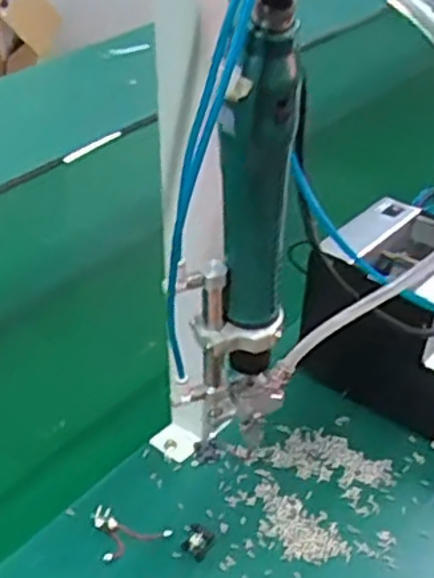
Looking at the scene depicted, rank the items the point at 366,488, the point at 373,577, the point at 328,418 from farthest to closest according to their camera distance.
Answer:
the point at 328,418, the point at 366,488, the point at 373,577

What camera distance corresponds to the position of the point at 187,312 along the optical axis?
1.545 feet

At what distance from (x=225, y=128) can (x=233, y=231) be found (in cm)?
6.3

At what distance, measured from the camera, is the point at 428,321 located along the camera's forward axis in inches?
24.76

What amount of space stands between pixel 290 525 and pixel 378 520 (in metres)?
0.073

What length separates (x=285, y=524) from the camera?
2.002ft

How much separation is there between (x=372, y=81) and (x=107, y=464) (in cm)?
74.2

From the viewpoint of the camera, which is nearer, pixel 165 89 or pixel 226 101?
pixel 226 101

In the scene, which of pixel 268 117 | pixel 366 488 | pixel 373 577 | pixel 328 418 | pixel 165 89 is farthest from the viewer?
pixel 328 418

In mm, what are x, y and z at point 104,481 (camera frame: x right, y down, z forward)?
(-97, 166, 639)

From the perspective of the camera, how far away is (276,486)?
64.5cm

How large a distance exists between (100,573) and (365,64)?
31.74 inches

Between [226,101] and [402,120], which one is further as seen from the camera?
[402,120]

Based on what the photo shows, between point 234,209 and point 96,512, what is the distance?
0.313 metres

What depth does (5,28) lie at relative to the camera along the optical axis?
1999 millimetres

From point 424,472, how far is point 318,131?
82.5cm

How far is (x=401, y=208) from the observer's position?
73.7 cm

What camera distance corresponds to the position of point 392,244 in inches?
28.32

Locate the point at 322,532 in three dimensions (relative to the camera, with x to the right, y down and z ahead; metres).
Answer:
(0.086, 0.197, 0.603)

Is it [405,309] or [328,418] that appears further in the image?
[328,418]

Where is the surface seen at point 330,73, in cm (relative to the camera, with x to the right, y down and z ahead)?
(16.7, -31.5, 115.9)

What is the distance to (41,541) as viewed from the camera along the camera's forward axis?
1.941 ft

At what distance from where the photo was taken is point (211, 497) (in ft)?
2.076
